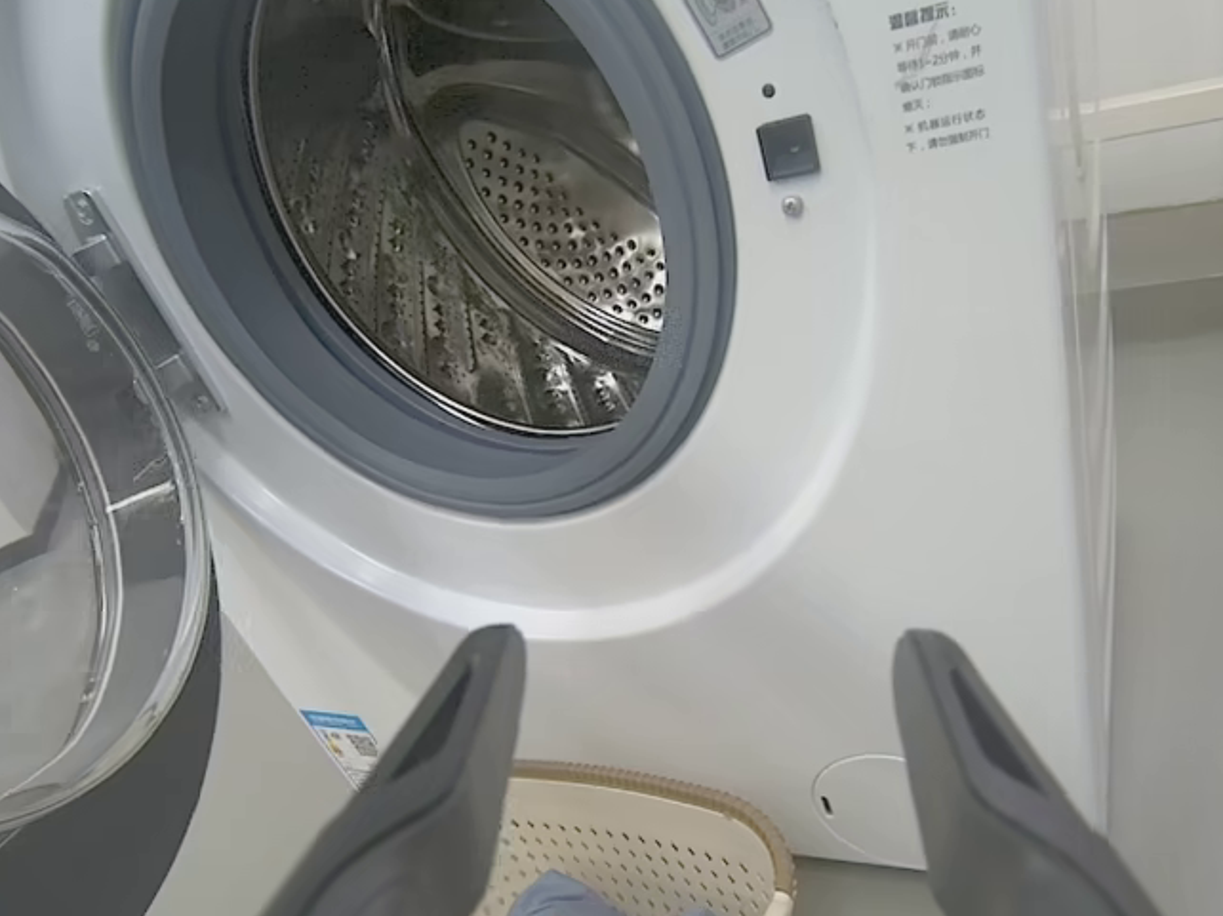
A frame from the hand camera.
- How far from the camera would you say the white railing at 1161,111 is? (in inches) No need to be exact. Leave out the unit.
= 37
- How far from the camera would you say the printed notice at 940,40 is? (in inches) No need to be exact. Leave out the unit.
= 12
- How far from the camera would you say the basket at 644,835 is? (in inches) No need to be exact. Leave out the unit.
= 22
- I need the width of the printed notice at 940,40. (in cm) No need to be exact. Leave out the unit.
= 3
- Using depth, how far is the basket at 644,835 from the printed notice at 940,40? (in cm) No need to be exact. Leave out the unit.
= 45
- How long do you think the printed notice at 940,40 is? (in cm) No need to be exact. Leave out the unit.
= 5
